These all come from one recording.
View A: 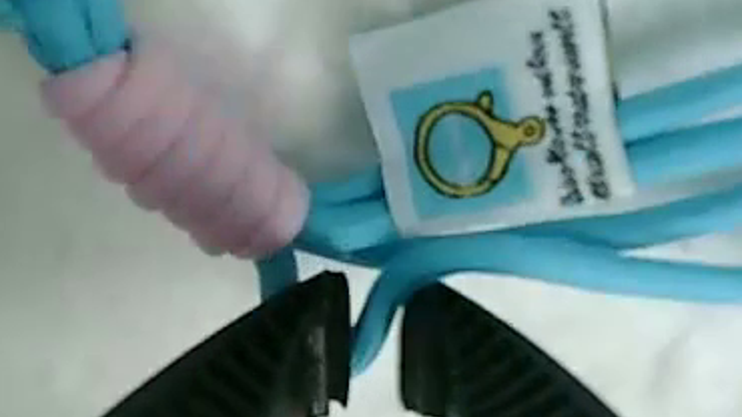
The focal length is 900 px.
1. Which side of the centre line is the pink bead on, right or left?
left
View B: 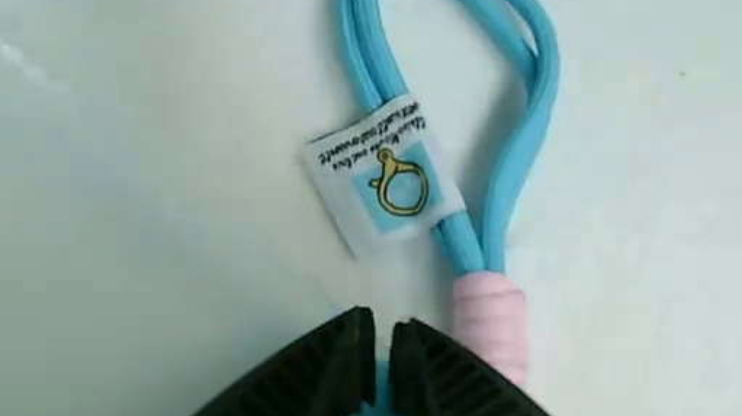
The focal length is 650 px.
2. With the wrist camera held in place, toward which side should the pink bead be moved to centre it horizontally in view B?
left
